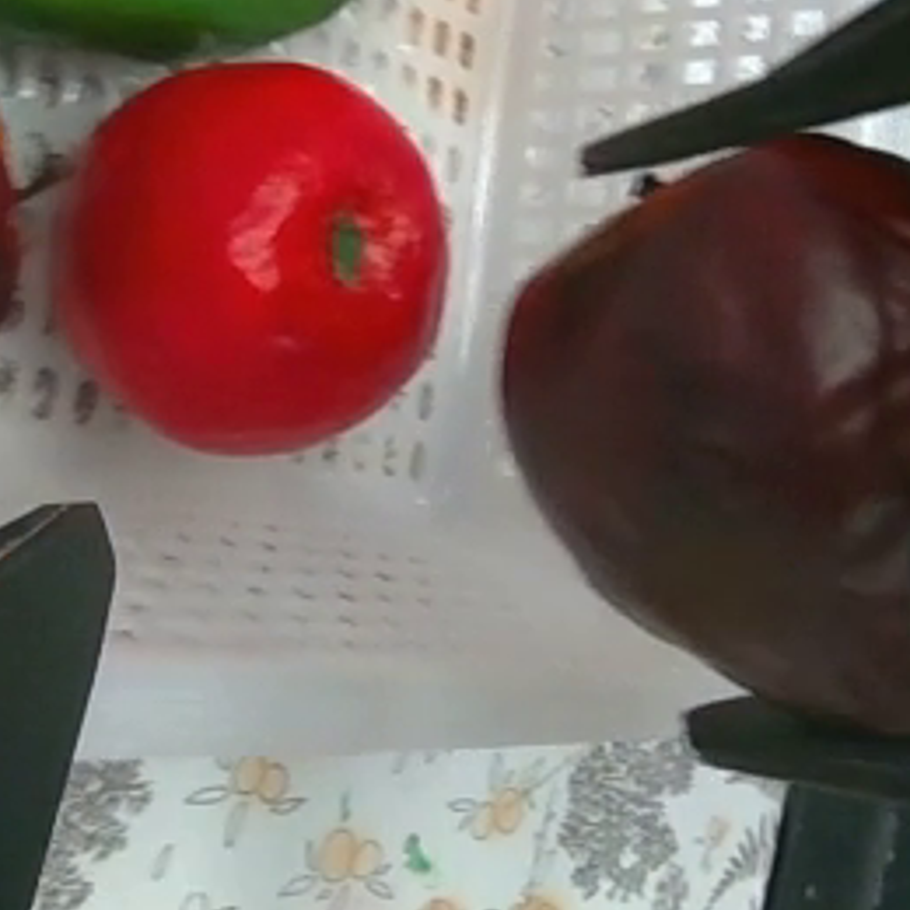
> Would a finger opening of 0.034 meters be too small for the red ball?
A: No
B: Yes
B
> Toward which side of the image, left or right, must the red ball move to be horizontally centred?
A: right
B: left
A
